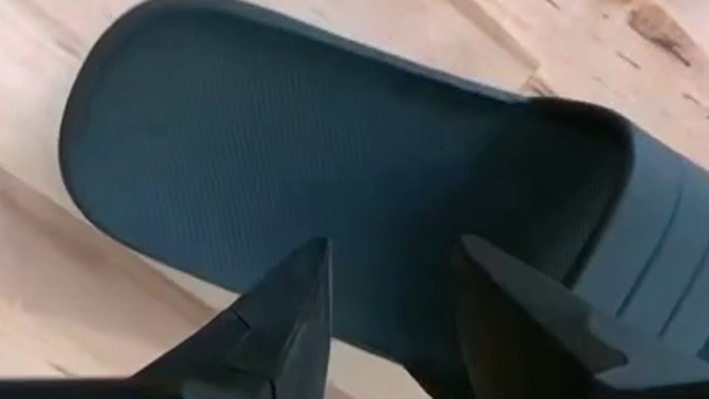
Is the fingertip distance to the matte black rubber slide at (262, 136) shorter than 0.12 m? Yes.
